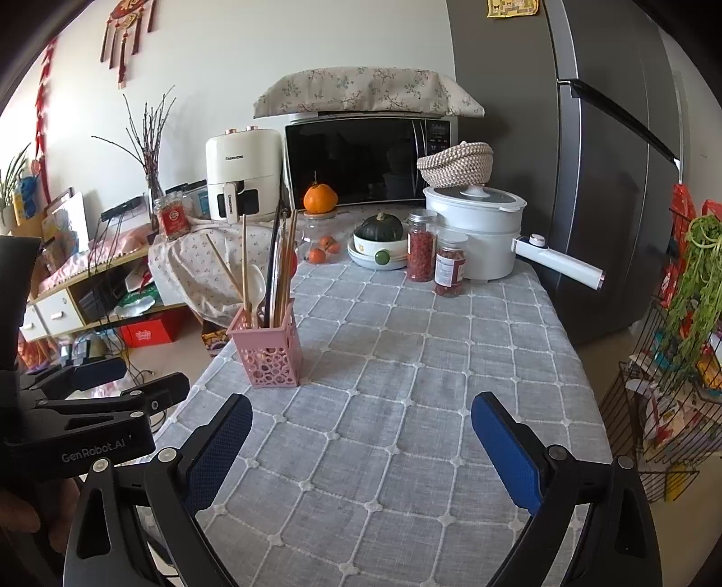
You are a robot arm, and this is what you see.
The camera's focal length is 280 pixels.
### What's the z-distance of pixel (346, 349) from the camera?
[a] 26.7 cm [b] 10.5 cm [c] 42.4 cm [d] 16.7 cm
[c] 42.4 cm

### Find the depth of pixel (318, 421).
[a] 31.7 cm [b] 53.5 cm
[a] 31.7 cm

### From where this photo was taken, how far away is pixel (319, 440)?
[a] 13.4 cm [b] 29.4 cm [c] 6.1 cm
[b] 29.4 cm

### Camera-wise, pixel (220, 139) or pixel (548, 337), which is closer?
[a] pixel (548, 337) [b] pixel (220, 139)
[a] pixel (548, 337)

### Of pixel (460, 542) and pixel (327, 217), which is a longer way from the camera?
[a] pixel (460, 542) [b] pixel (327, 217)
[b] pixel (327, 217)

